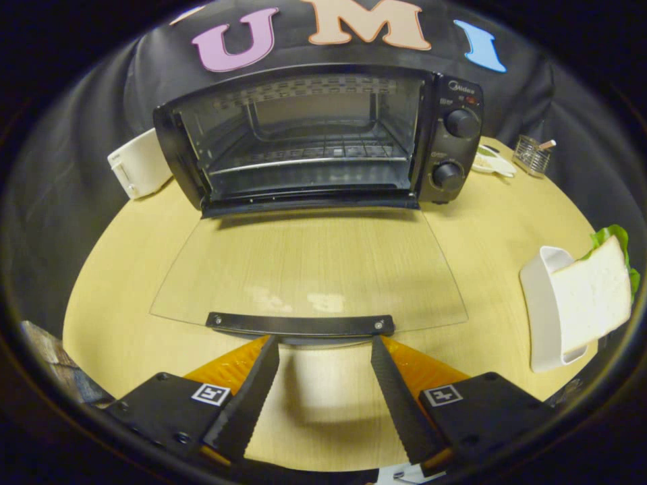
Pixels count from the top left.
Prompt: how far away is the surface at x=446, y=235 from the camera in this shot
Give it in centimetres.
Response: Approximately 23.5 centimetres.

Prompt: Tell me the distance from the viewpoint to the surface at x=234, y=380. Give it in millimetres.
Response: It's roughly 79 millimetres from the lens.

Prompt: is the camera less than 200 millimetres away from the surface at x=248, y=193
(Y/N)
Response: N

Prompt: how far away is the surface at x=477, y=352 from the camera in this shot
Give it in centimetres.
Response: Somewhere near 13.0 centimetres.

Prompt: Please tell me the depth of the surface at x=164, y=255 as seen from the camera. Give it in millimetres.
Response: 241 millimetres, roughly.

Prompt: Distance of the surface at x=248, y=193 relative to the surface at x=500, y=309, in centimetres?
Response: Approximately 31.3 centimetres.

